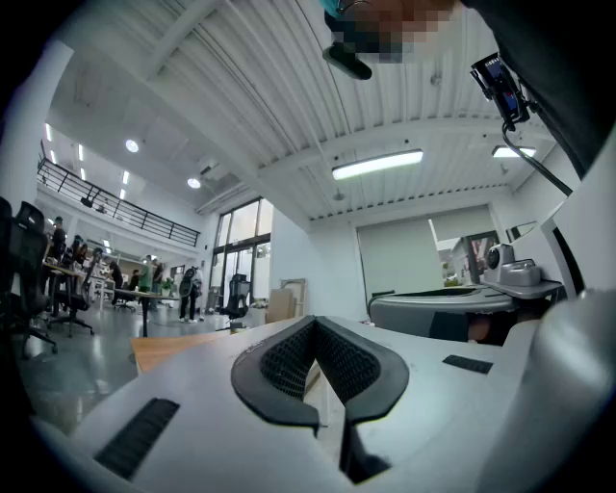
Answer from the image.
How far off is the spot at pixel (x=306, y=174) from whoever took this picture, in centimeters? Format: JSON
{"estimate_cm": 220.1}
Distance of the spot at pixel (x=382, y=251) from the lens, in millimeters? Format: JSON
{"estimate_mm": 3045}
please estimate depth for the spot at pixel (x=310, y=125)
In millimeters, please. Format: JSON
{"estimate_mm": 1283}
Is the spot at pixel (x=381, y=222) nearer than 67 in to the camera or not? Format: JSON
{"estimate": false}
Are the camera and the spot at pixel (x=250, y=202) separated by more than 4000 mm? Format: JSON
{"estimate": true}
